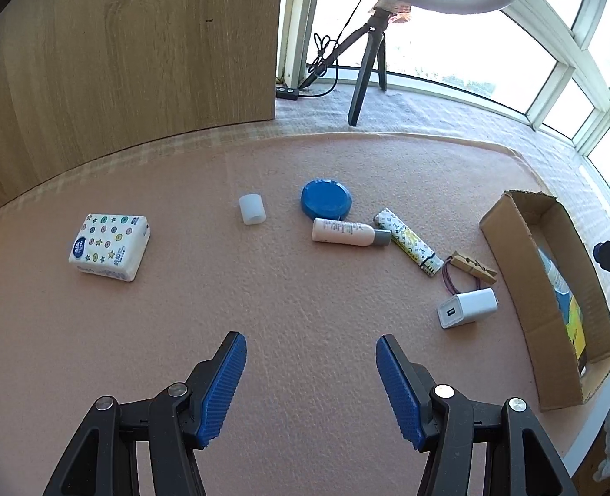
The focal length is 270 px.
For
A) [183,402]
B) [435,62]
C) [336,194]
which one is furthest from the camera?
[435,62]

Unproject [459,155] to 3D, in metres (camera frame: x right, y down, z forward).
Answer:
(0.253, -0.157, 0.370)

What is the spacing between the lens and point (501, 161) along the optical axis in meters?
0.401

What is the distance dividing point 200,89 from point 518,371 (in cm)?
49.4

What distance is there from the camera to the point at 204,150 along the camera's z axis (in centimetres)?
29.5

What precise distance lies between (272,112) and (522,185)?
460 mm

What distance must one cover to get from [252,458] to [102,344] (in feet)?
0.499

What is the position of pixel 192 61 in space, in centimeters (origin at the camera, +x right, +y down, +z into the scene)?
(-13.7, -22.8, 24.5)

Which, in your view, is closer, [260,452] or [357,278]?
[260,452]

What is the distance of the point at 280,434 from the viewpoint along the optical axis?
0.509 feet

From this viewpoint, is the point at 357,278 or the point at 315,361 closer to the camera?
the point at 315,361

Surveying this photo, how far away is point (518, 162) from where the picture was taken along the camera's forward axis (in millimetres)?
421

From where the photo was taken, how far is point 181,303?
19.7 cm

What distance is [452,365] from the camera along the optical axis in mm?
194

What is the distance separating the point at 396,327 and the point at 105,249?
0.841 feet

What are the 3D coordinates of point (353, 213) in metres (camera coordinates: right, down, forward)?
(0.048, -0.035, 0.267)

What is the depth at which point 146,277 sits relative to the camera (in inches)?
8.03

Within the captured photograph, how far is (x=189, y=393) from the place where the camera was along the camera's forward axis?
0.225ft

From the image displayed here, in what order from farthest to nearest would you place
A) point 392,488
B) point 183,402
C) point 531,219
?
point 531,219
point 392,488
point 183,402

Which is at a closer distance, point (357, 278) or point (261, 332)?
point (261, 332)

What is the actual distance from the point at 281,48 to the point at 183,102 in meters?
0.196

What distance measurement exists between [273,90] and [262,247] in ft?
0.740

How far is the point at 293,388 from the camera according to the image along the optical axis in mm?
175
